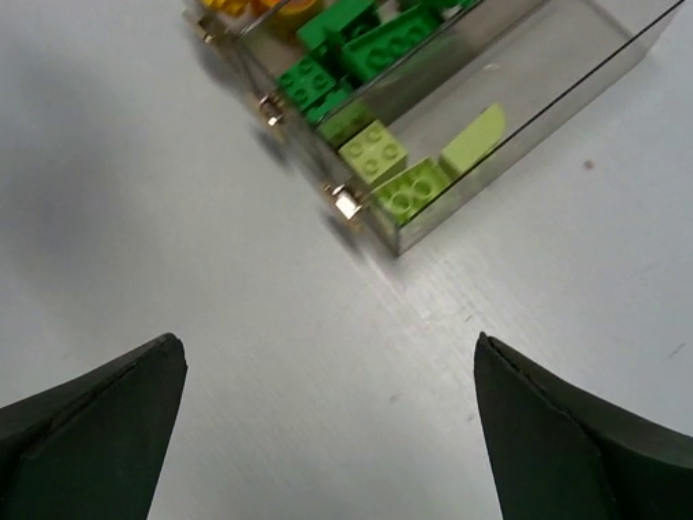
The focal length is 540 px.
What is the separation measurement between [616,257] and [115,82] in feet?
1.228

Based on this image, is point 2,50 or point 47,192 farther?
point 2,50

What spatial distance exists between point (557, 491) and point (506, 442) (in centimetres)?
2.9

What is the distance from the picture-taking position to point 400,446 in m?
0.320

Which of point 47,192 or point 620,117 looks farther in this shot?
point 47,192

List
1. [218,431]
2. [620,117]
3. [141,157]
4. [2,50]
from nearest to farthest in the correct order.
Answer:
[218,431]
[620,117]
[141,157]
[2,50]

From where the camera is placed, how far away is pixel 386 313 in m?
0.342

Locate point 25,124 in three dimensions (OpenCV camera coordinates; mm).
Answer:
(-241, -101, 409)

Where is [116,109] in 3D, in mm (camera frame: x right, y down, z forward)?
(-170, -110, 404)

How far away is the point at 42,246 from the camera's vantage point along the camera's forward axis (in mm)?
381

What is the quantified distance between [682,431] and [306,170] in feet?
0.931

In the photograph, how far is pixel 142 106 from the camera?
40.2 centimetres

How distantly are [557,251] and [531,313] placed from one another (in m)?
0.044

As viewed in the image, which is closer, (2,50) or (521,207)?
(521,207)

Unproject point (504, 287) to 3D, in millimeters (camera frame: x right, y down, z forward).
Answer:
(100, 18, 339)

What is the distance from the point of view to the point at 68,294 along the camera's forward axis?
369 millimetres

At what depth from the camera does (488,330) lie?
0.333 metres

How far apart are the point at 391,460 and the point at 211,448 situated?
0.369ft

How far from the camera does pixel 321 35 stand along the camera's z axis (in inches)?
14.10

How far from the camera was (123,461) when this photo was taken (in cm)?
10.8

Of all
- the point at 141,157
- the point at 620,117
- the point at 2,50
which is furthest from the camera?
the point at 2,50

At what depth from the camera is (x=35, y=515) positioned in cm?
7.8

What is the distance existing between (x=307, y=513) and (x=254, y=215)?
0.635ft
